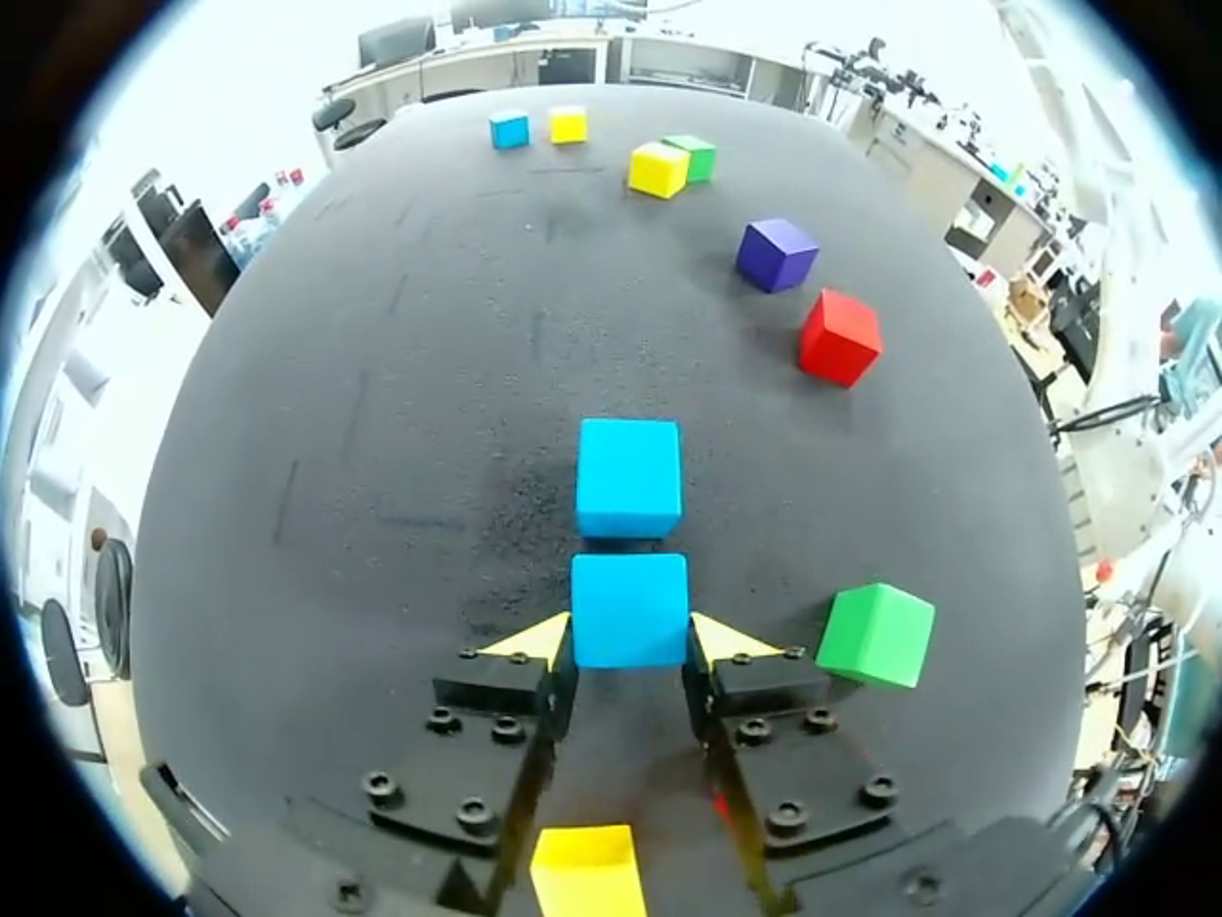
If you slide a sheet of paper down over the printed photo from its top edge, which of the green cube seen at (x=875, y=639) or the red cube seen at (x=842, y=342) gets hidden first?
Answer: the red cube
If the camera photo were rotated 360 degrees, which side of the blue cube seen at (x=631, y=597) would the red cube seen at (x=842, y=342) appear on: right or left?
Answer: right
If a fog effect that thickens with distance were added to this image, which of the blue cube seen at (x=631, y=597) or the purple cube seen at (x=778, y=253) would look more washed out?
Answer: the purple cube
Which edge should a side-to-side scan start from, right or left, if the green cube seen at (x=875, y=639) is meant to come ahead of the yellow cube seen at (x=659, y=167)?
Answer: right
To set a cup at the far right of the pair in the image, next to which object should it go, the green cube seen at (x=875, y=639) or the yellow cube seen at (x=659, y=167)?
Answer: the green cube
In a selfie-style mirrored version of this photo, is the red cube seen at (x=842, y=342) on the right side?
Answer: no
